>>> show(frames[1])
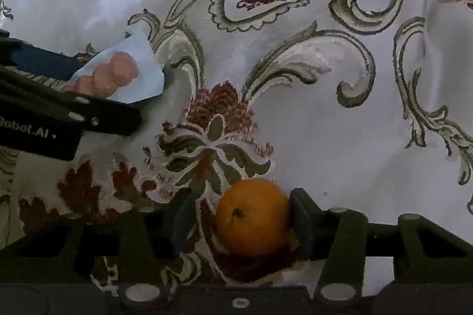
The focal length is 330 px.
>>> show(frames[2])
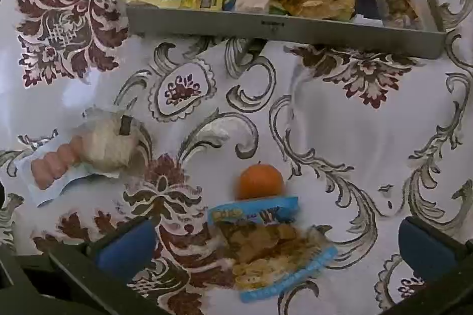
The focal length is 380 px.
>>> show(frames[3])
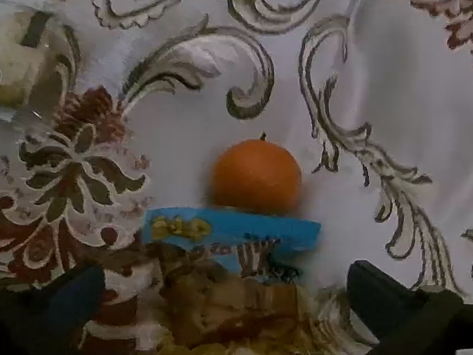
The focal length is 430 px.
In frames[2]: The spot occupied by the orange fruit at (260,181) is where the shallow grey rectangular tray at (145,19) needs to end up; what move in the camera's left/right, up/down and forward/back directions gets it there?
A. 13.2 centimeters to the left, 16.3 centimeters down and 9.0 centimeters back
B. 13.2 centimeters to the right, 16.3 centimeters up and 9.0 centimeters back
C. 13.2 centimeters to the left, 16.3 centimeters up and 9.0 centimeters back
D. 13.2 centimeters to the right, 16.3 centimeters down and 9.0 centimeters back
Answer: D
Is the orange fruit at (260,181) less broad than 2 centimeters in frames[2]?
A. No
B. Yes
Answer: A
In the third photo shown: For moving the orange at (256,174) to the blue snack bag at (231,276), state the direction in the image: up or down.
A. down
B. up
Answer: A
